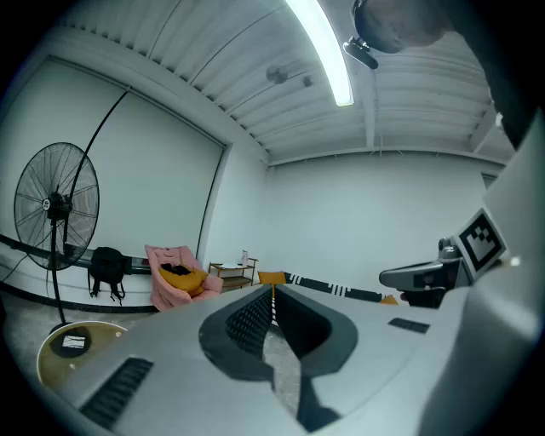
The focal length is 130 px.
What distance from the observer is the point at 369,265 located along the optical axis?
4.973 feet

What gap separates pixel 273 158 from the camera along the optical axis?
2707 millimetres

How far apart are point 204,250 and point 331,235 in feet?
6.331

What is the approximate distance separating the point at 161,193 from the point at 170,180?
0.712ft

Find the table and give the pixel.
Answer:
[51, 365]

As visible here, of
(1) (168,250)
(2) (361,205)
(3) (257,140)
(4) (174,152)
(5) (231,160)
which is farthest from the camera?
(3) (257,140)

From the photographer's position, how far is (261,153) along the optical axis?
8.298 ft

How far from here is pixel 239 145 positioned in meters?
2.090

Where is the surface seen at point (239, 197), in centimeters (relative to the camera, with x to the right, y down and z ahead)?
(-57.6, -36.4, 220.6)

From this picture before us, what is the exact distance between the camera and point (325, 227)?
198.2 cm

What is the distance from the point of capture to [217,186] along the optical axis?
6.202 ft

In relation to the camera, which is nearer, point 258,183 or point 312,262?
point 312,262

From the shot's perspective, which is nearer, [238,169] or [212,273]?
[212,273]

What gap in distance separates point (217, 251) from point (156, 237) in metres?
0.890

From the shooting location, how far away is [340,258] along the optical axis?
1761mm

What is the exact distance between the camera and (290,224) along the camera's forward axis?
7.615 ft

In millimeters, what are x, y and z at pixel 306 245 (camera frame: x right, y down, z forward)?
(566, 457, 2088)

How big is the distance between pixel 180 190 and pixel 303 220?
199.5 cm
